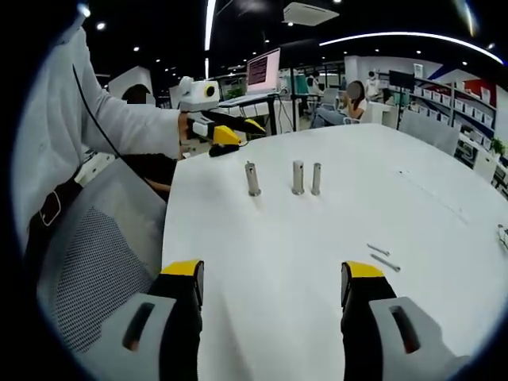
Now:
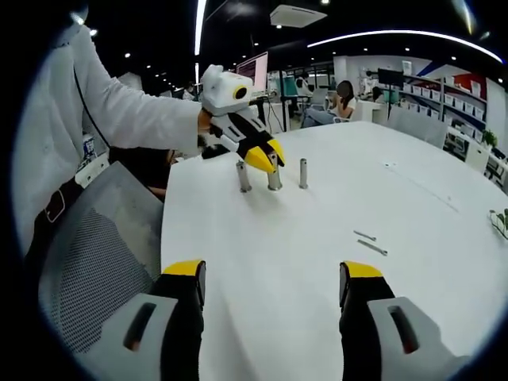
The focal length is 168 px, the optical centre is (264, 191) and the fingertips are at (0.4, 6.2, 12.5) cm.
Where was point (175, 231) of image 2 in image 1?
[178, 231]
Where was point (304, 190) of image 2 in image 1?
[315, 196]
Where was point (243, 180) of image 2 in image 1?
[252, 183]
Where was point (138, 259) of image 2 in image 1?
[140, 258]
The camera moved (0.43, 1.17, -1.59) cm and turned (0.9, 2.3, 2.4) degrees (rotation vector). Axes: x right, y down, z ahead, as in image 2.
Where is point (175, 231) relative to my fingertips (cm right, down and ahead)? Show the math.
Match in image 1: (178, 231)
Lens distortion: too large to triangulate
Depth ≈ 27.6 cm
Right of the camera ≈ -16.7 cm
Down from the camera ≈ 7.6 cm
From the fingertips = (right, down, depth) − fingertips = (-16.7, 7.6, 27.6) − (0.4, 6.2, 12.5) = (-17.1, 1.4, 15.1) cm
Would closing now pinch that exact spot? no
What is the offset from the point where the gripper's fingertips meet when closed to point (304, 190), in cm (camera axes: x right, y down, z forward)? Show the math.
Match in image 1: (315, 196)
Lens distortion: small
Without the rotation = (315, 196) rotated by (-0.9, -2.3, -2.4) degrees = (308, 197)
Parallax in y = 197 − 190 = 7 px, too small to triangulate
Depth ≈ 34.2 cm
Right of the camera = (x − centre x) × depth / focal length = (304 − 264) × 34.2 / 168 = 8.1 cm
Down from the camera = (y − centre y) × depth / focal length = (190 − 191) × 34.2 / 168 = -0.2 cm
From the fingertips = (right, down, depth) − fingertips = (8.1, -0.2, 34.2) − (0.4, 6.2, 12.5) = (7.7, -6.4, 21.7) cm
Would closing now pinch that exact spot? no
